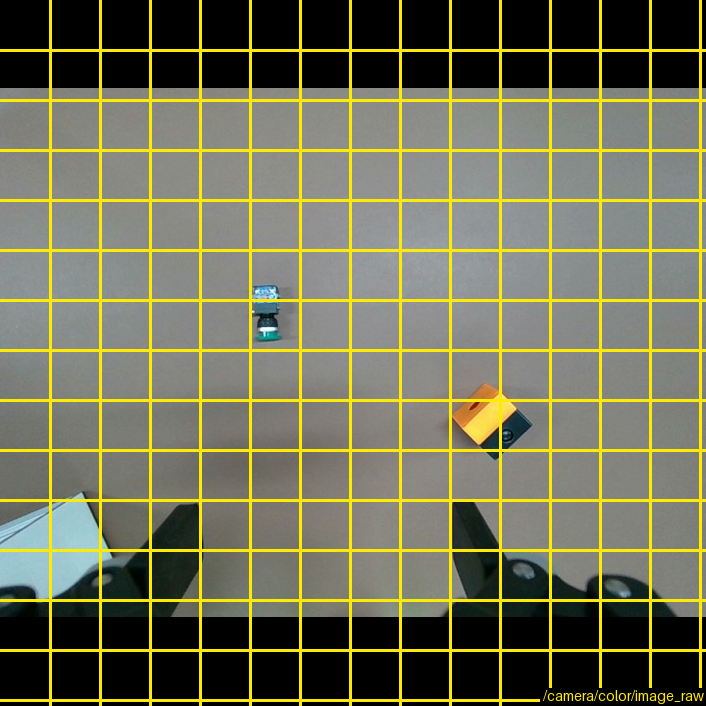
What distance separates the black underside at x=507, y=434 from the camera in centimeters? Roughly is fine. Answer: 58 centimetres.
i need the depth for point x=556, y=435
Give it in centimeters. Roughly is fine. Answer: 65 centimetres.
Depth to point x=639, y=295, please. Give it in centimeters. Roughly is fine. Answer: 63 centimetres.
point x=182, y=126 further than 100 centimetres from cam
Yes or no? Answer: No.
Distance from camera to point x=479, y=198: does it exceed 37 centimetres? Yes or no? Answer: Yes.
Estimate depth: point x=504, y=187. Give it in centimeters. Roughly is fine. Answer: 61 centimetres.
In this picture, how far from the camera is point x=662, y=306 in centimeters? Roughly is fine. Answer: 63 centimetres.
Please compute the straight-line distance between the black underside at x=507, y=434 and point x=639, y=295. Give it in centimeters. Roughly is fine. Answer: 29 centimetres.
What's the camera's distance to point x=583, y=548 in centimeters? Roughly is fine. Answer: 67 centimetres.
